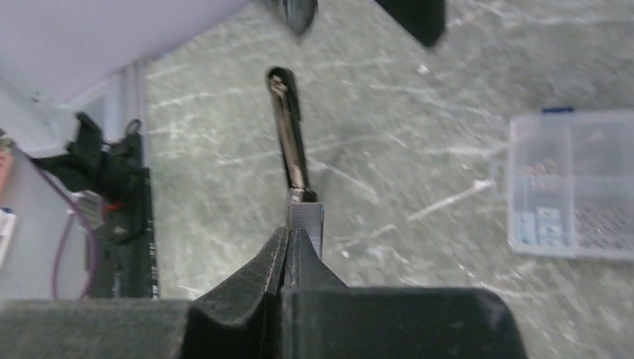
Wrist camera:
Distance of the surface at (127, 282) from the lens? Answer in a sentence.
The depth is 20.3 in.

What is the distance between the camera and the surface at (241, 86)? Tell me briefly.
About 24.0 in.

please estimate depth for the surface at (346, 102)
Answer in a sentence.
Its depth is about 20.4 in.

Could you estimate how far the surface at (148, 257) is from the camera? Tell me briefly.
Approximately 20.6 in.

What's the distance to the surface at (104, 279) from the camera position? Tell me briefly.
20.9 in or so.

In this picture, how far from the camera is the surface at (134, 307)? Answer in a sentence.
That's 1.3 in.

